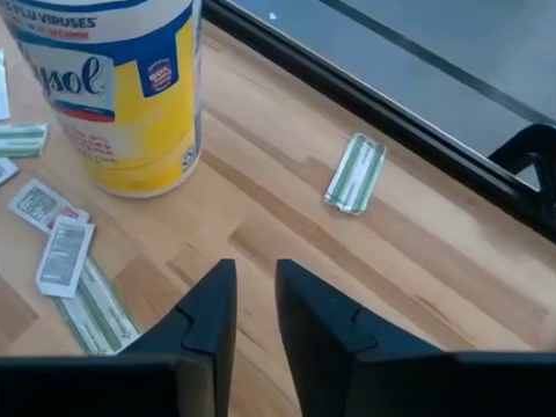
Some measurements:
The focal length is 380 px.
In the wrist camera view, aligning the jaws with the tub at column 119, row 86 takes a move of 6.8cm to the left and 4.6cm up.
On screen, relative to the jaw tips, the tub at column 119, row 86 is higher.
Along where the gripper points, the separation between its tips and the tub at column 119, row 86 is 11.8cm.
